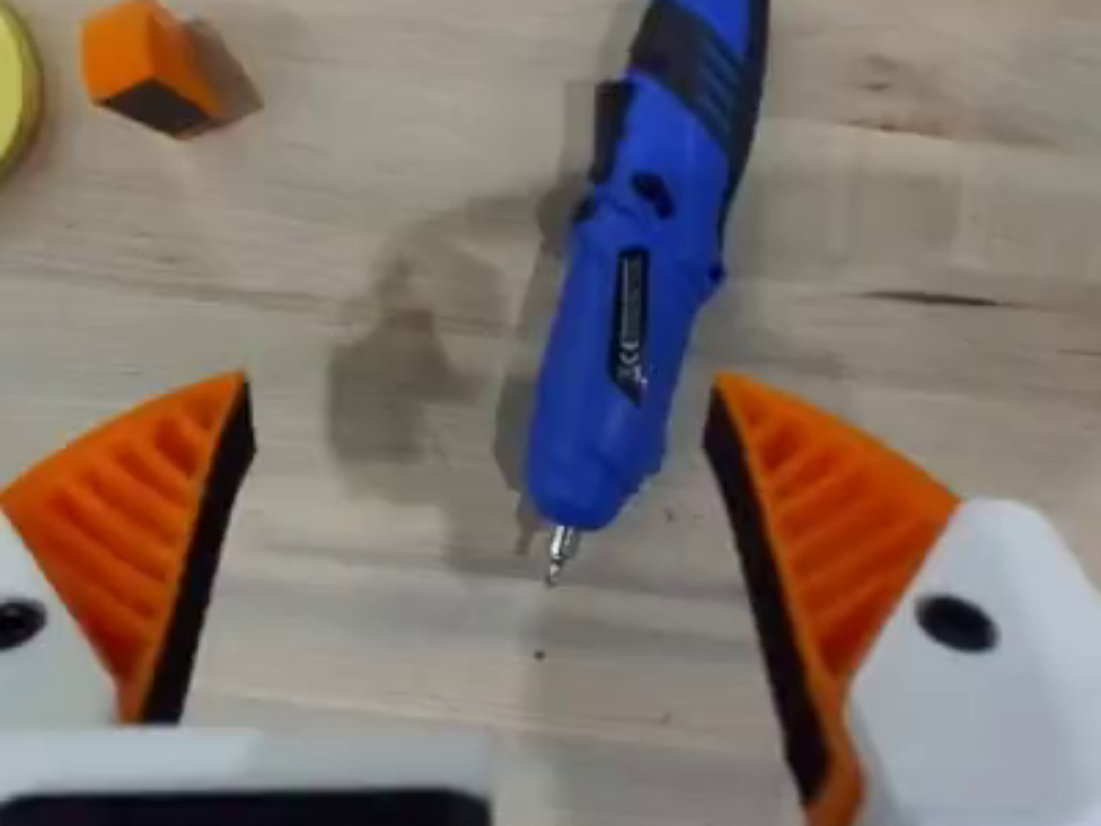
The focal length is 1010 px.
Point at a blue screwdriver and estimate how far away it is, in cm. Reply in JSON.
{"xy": [675, 114], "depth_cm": 32.9}
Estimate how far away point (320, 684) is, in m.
0.383
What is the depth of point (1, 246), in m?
0.369
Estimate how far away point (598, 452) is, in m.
0.330
